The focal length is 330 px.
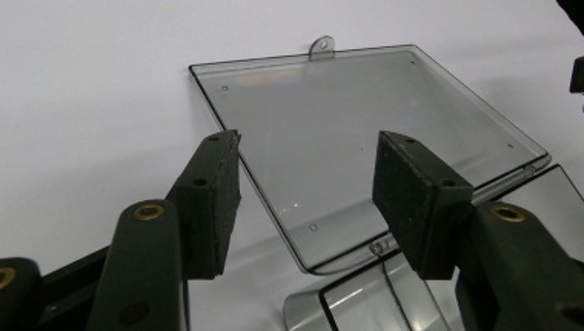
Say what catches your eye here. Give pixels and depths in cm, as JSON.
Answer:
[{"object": "lid", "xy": [358, 105], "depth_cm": 21.9}]

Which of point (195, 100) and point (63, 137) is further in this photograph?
point (195, 100)

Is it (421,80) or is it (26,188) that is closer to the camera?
(26,188)

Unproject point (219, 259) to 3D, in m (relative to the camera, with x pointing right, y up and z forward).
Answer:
(-0.017, -0.022, 0.079)

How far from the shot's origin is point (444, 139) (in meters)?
0.238

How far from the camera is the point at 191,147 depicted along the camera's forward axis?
16.3 centimetres

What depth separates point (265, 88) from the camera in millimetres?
195

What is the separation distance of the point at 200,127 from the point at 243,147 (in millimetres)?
24

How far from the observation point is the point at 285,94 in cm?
19.8

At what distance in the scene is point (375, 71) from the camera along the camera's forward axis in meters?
0.239

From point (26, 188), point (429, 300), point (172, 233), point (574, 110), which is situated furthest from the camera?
point (574, 110)

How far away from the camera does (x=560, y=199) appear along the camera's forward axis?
22.8 cm

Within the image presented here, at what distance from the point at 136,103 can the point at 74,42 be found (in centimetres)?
4.3

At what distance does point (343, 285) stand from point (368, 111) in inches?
4.42

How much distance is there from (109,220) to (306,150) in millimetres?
104

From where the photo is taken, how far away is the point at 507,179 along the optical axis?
6.89 inches

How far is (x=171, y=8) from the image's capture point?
0.190 meters

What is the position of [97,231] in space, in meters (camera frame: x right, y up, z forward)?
(-0.079, -0.027, 0.133)
